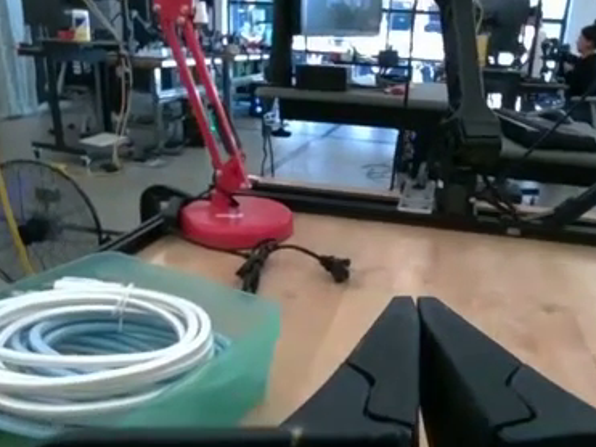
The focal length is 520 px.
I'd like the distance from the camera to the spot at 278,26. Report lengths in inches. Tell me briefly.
Approximately 43.5 inches.

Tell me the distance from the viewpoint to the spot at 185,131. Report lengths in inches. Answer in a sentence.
It's 205.4 inches away.

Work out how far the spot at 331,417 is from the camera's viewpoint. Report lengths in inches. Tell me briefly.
2.4 inches, roughly.

